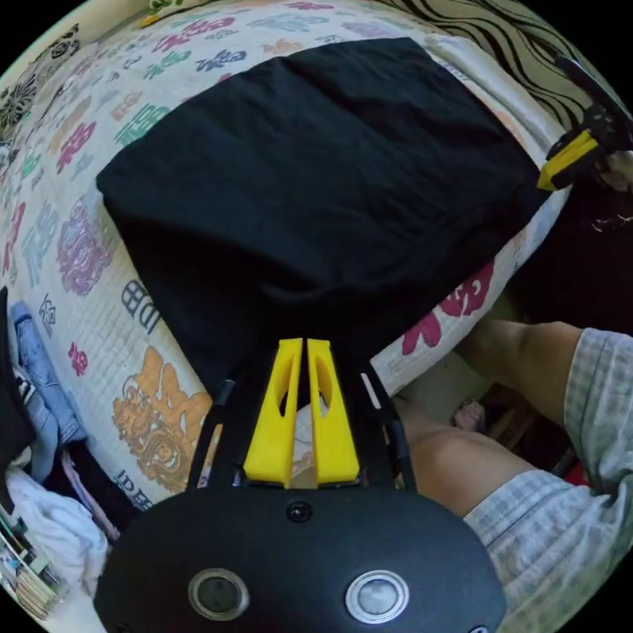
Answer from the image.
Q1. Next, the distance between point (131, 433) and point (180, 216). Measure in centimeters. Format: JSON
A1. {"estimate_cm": 30.0}

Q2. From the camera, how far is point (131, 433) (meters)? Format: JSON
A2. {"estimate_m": 0.222}

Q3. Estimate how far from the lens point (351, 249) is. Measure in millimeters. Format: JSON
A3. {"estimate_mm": 223}

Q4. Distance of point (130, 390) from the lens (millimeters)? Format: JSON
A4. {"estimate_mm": 225}

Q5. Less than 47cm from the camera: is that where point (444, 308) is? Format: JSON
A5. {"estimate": true}

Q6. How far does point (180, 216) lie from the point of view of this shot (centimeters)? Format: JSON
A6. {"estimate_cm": 20.1}

